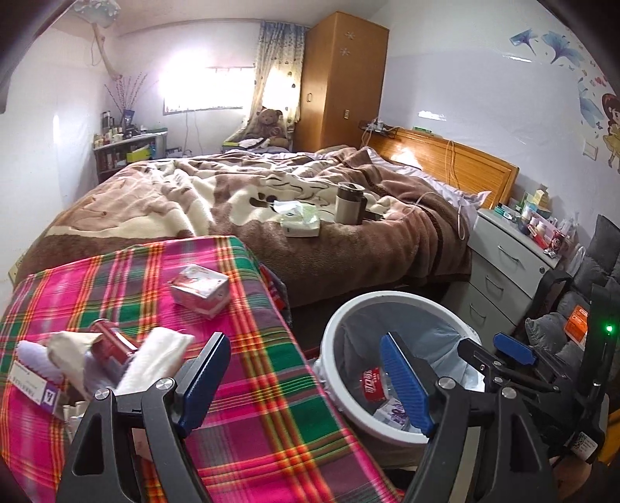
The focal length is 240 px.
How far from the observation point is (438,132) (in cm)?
127.2

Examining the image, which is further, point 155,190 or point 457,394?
point 155,190

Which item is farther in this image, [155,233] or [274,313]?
[155,233]

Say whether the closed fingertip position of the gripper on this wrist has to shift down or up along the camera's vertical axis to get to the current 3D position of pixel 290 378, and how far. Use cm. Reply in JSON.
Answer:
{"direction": "down", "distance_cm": 7.5}

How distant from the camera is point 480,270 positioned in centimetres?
77.5

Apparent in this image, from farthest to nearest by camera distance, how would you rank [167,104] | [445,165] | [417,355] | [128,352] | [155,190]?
[167,104] > [445,165] > [155,190] > [417,355] > [128,352]

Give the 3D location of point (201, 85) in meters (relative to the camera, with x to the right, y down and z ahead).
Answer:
(-1.109, -1.940, 1.732)

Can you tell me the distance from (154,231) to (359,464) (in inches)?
26.16

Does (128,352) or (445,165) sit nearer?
(128,352)

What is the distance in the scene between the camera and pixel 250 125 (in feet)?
6.844

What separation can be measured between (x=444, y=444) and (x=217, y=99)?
281.3 centimetres

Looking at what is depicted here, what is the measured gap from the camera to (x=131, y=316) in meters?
0.252

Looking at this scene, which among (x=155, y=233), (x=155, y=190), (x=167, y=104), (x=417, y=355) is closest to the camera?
(x=417, y=355)

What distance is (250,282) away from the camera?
0.345 m

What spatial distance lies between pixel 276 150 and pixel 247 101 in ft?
2.385

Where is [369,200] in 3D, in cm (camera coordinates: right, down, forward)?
(24.8, -28.8, 91.4)

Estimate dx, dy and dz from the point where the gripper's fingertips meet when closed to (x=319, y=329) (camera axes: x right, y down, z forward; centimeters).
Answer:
(3.4, 12.6, 51.4)

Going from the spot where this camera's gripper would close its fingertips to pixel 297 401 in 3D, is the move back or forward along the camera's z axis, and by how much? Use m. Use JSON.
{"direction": "forward", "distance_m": 0.076}

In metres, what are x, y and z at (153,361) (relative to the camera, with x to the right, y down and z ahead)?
(-0.129, 0.076, 0.159)

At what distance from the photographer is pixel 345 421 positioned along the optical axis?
0.653ft

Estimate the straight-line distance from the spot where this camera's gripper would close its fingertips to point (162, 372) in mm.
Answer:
128

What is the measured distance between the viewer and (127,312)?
0.256 meters

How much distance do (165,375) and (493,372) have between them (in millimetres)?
251

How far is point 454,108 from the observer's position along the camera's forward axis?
1078mm

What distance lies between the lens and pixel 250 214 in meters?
0.670

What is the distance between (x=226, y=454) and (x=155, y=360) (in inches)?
4.00

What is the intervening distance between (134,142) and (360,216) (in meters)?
2.314
